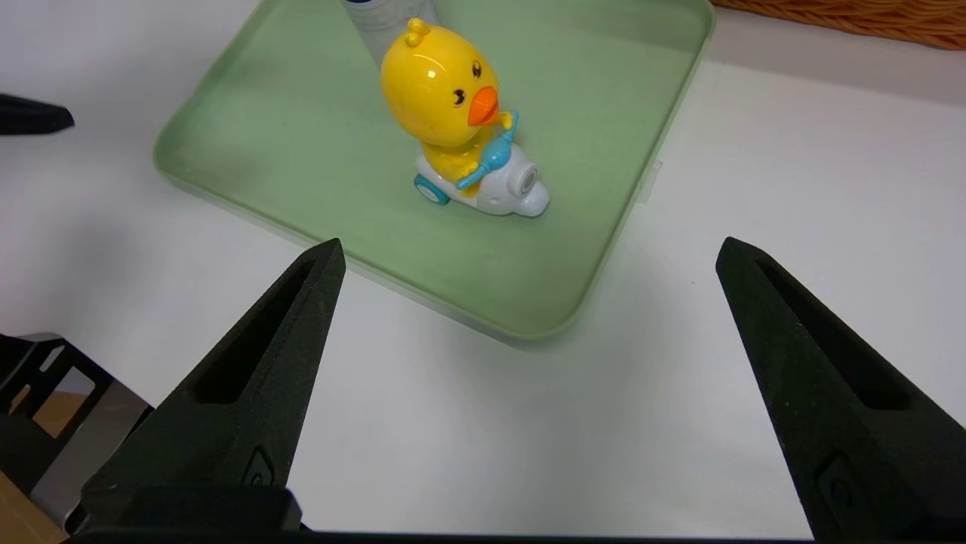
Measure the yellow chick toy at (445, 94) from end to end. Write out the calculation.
True size ≈ 6.8 cm
Endpoints: (401, 36), (484, 146)
Apparent size = √((484 - 401)² + (146 - 36)²) = 138 px
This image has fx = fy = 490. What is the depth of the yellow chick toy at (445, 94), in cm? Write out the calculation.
Depth = focal length · true size / apparent size = 490 · 6.8 / 138 = 24.1 cm
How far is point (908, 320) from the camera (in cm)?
23.9
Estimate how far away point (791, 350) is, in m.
0.086
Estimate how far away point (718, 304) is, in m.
0.263
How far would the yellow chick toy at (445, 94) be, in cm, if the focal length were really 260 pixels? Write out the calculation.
Depth = focal length · true size / apparent size = 260 · 6.8 / 138 = 12.8 cm
